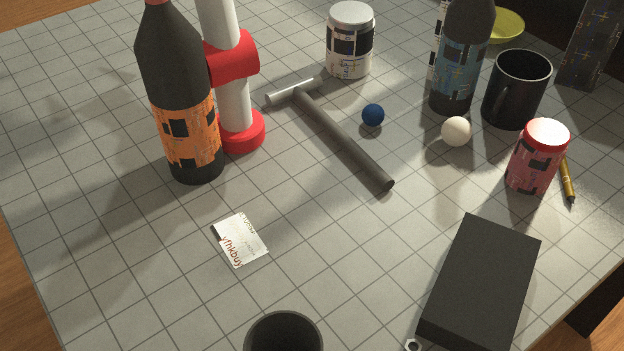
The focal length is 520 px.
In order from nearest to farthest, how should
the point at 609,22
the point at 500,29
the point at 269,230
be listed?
the point at 269,230 → the point at 609,22 → the point at 500,29

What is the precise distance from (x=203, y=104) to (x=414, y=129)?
0.377 metres

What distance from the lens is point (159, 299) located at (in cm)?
68.3

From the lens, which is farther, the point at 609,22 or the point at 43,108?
the point at 43,108

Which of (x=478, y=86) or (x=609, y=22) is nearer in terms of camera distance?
(x=609, y=22)

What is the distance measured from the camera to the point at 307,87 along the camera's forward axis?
3.118 ft

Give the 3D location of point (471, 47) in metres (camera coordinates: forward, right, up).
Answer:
(0.813, 0.250, 0.202)

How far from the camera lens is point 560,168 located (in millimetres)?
827

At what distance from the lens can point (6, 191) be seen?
810mm

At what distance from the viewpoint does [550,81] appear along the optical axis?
0.989 metres

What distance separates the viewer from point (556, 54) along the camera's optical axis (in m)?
1.048

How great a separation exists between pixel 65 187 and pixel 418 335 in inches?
22.71

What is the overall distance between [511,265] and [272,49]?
646mm

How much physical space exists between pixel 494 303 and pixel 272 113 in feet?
1.640

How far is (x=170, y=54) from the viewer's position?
2.107 ft

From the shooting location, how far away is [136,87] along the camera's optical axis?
984mm

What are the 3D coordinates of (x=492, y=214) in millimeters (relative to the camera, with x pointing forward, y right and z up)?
(775, 270, -58)
